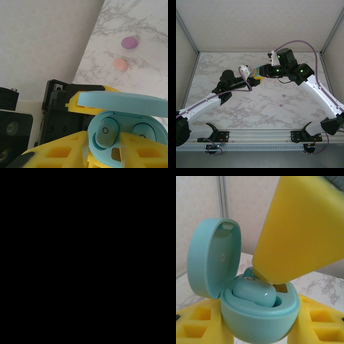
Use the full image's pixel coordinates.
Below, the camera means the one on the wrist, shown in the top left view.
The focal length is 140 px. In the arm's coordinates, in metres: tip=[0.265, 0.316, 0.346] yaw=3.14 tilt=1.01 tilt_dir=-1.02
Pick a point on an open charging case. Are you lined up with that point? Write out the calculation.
Open charging case: at (158, 137)
Spot straight below the gripper: (106, 137)
Gap right in the picture ≈ 0.031 m
Gap up in the picture ≈ 0.000 m
Picture right, in the arm's axes = (cos(yaw), sin(yaw)) = (cos(3.14), sin(3.14)) = (-1.000, 0.002)
Picture up, in the arm's axes = (-sin(yaw), cos(yaw)) = (-0.002, -1.000)
Move = gap right × picture right + gap up × picture up = 0.031 × (-1.000, 0.002) + 0.000 × (-0.002, -1.000) = (-0.031, 0.000) m
Target = tip + move = (0.265, 0.316) + (-0.031, 0.000) = (0.234, 0.316) m
Length of the move = √((-0.031)² + 0.000²) = 0.031 m
Lined up (within 0.02 m)? 0.031 ≥ 0.02, so no
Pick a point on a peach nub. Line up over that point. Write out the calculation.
Peach nub: at (120, 64)
Spot straight below the gripper: (106, 137)
Gap right in the picture ≈ -0.178 m (measured parallel to the ground, though from here the point appears right of the landing spot)
Gap up in the picture ≈ 0.246 m
Picture right, in the arm's axes = (cos(yaw), sin(yaw)) = (cos(3.14), sin(3.14)) = (-1.000, 0.002)
Picture up, in the arm's axes = (-sin(yaw), cos(yaw)) = (-0.002, -1.000)
Move = gap right × picture right + gap up × picture up = -0.178 × (-1.000, 0.002) + 0.246 × (-0.002, -1.000) = (0.178, -0.246) m
Target = tip + move = (0.265, 0.316) + (0.178, -0.246) = (0.443, 0.070) m
Length of the move = √(0.178² + (-0.246)²) = 0.304 m
Lined up already (within 0.02 m)? 0.304 ≥ 0.02, so no
